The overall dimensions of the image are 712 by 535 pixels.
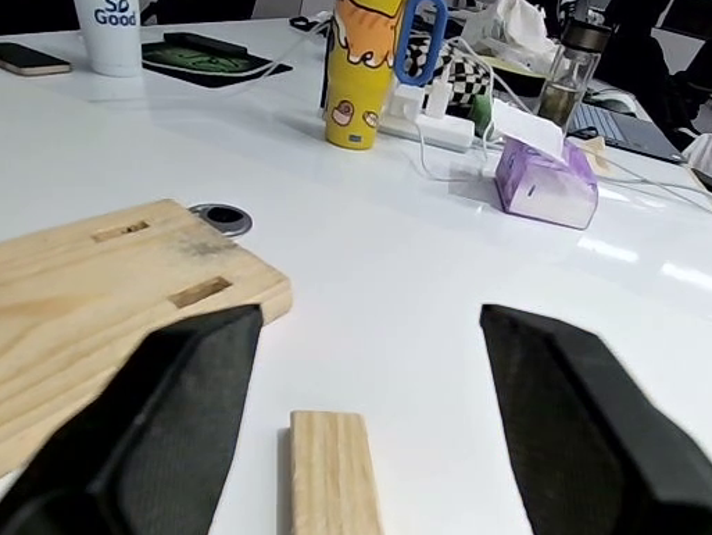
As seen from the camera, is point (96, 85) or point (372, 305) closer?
point (372, 305)

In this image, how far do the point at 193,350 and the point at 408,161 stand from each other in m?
0.539

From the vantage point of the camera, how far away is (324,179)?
0.478 m

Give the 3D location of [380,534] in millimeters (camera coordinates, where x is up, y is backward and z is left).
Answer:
(-103, -156, -10)

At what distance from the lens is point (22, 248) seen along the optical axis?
0.834 feet

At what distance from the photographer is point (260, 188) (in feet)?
1.414

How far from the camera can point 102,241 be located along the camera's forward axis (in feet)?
0.898

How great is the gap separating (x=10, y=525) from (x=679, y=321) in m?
0.446

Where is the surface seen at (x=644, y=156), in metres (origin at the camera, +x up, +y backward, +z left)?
(0.210, -0.817, -0.550)

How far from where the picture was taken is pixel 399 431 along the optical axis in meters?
0.219

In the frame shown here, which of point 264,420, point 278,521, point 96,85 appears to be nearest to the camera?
point 278,521

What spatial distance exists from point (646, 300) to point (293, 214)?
1.087 feet

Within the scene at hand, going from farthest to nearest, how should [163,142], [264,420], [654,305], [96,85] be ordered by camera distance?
1. [96,85]
2. [163,142]
3. [654,305]
4. [264,420]

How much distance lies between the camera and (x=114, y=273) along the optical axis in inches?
9.83

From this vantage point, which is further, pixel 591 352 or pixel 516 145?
pixel 516 145

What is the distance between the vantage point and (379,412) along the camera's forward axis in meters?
0.227

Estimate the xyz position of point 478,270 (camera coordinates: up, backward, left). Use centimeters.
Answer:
(-0.3, -37.3, -10.8)

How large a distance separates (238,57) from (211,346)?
936 millimetres

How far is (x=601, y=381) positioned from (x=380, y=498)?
155mm

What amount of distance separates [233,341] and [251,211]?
0.316 m

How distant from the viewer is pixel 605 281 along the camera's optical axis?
0.396 m

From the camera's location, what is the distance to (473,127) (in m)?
0.681

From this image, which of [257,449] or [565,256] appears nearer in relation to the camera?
[257,449]
